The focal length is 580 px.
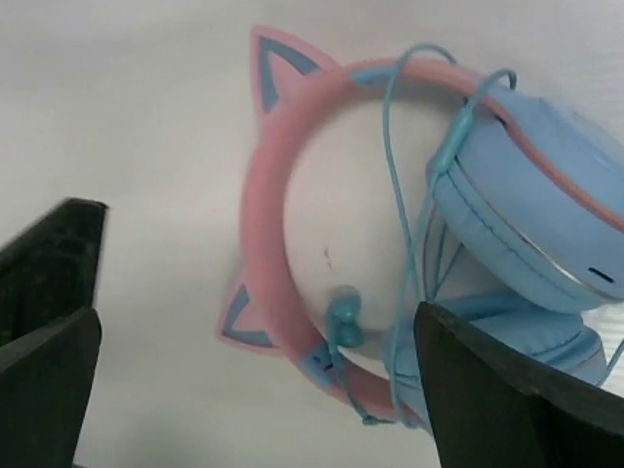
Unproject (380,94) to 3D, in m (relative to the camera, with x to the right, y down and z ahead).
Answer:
(0.033, -0.067, 0.282)

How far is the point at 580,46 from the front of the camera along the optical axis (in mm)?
245

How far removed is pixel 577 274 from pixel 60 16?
0.322 meters

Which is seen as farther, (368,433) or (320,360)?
(368,433)

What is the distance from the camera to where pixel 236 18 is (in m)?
0.302

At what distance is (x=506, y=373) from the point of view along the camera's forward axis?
99 mm

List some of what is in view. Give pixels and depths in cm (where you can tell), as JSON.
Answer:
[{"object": "thin light-blue cable", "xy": [396, 186]}, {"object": "pink cat-ear headband", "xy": [262, 205], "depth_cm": 30.4}, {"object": "light-blue ear cups", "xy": [560, 179], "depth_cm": 19.6}]

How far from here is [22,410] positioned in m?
0.102

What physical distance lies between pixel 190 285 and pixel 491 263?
201mm

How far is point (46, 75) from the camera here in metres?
0.363

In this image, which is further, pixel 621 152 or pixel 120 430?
pixel 120 430

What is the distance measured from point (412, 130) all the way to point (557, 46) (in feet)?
0.228

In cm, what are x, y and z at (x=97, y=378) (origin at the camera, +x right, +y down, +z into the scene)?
(-15.7, 10.5, 40.9)

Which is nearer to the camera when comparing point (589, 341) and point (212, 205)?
point (589, 341)

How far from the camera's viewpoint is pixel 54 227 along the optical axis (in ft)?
0.562

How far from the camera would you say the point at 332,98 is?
27.9 cm

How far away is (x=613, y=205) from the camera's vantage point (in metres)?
0.194

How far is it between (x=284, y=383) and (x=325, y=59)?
0.185 metres
